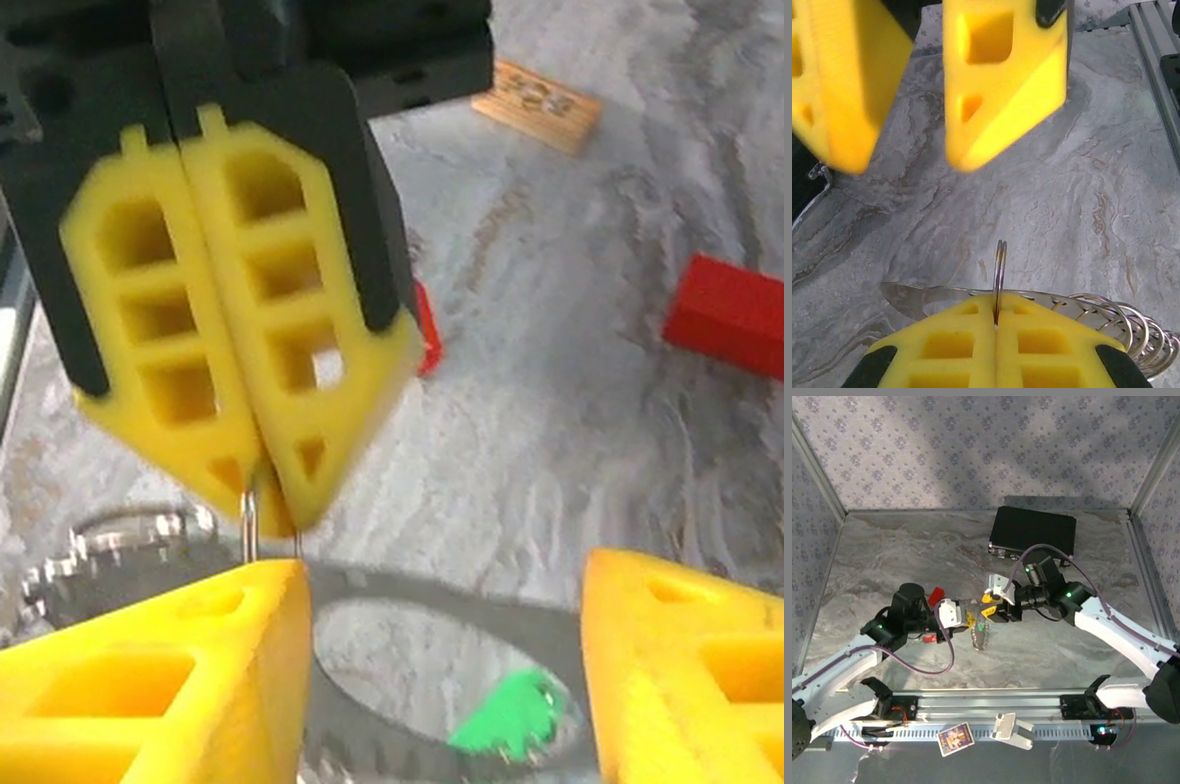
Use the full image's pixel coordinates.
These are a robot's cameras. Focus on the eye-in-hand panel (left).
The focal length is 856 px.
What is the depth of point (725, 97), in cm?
46.1
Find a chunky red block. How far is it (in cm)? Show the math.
Pixel: (748, 317)
Edge pixels: (733, 365), (764, 274)
Span in the image = sqrt((764 - 733)**2 + (365 - 274)**2) = 96 px
True span ~ 4.0 cm
Distance from the camera = focal length * true span / span in the image = 856 * 4.0 / 96 = 35.7 cm
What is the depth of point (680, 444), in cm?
34.4
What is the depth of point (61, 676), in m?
0.069
